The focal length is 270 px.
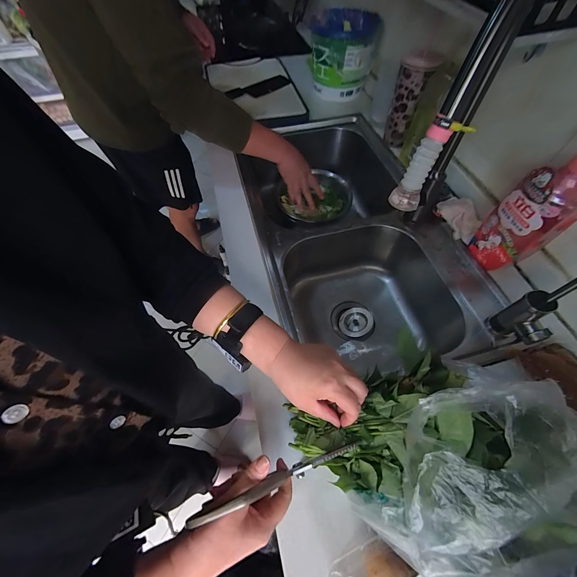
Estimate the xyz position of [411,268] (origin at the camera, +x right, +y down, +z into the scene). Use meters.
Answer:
(0.335, -0.054, 0.725)

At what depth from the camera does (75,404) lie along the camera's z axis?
190mm

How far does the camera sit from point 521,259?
523 millimetres

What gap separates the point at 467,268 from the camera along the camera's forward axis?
1.803 ft

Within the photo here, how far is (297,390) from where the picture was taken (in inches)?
12.83

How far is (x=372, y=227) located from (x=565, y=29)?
385mm

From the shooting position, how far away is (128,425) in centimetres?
23.6

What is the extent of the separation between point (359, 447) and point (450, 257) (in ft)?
1.448

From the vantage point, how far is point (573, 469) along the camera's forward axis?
231mm

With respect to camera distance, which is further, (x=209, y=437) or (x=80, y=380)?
(x=209, y=437)

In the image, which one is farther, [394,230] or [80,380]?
[394,230]

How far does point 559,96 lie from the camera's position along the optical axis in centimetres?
44.9

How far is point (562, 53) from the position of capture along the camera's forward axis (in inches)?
16.60

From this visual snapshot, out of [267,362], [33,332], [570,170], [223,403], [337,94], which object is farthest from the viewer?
[223,403]

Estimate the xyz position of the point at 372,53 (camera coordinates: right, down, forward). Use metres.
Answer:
(0.253, -0.705, 0.798)

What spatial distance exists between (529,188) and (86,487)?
664 mm

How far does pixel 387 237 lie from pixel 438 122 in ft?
1.162

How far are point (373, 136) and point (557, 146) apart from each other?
1.490ft

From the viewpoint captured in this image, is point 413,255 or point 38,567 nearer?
point 38,567

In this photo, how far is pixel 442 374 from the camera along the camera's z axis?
1.058 ft

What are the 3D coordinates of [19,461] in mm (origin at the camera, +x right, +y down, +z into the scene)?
(-167, 107, 165)

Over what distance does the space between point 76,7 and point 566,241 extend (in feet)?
3.234

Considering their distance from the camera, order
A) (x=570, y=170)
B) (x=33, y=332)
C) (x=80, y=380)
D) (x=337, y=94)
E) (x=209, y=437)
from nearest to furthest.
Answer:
(x=33, y=332), (x=80, y=380), (x=570, y=170), (x=337, y=94), (x=209, y=437)
